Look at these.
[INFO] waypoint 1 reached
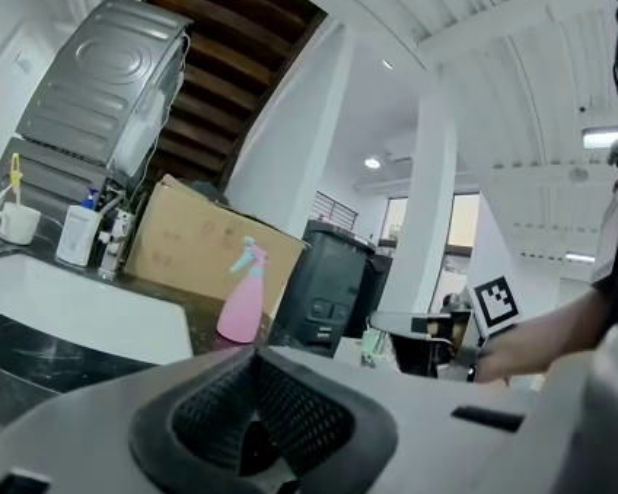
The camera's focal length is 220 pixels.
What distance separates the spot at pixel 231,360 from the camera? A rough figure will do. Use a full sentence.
The spot at pixel 231,360 is at a depth of 9 centimeters.
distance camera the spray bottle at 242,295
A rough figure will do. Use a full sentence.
Seen from the camera, the spray bottle at 242,295 lies at a depth of 41 centimeters.
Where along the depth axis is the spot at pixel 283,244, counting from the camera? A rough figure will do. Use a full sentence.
The range from the camera to the spot at pixel 283,244 is 74 centimeters.
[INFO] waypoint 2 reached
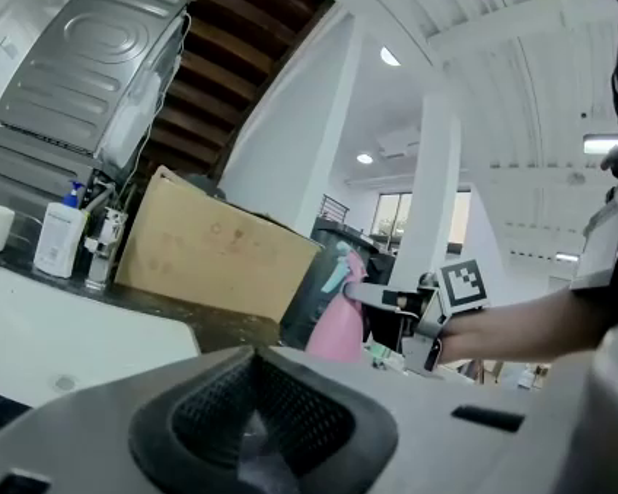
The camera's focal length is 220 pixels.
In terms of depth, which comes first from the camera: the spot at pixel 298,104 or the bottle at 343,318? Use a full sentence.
The nearer to the camera, of the spot at pixel 298,104 and the bottle at 343,318, is the bottle at 343,318.
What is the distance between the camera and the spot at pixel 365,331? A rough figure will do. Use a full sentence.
The camera sees the spot at pixel 365,331 at a depth of 35 centimeters.
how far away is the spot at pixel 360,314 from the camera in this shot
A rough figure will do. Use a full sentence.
The photo places the spot at pixel 360,314 at a depth of 34 centimeters.
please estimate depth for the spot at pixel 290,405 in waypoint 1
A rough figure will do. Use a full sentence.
The spot at pixel 290,405 in waypoint 1 sits 8 centimeters from the camera.
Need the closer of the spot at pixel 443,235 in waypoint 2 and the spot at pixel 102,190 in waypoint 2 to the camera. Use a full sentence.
In the depth comparison of the spot at pixel 443,235 in waypoint 2 and the spot at pixel 102,190 in waypoint 2, the closer one is the spot at pixel 102,190 in waypoint 2.
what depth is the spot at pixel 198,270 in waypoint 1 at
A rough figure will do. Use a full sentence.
The spot at pixel 198,270 in waypoint 1 is at a depth of 61 centimeters.
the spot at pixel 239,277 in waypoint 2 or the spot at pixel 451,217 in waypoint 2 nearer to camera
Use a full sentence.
Weighing the spot at pixel 239,277 in waypoint 2 against the spot at pixel 451,217 in waypoint 2 for camera distance, the nearer is the spot at pixel 239,277 in waypoint 2.
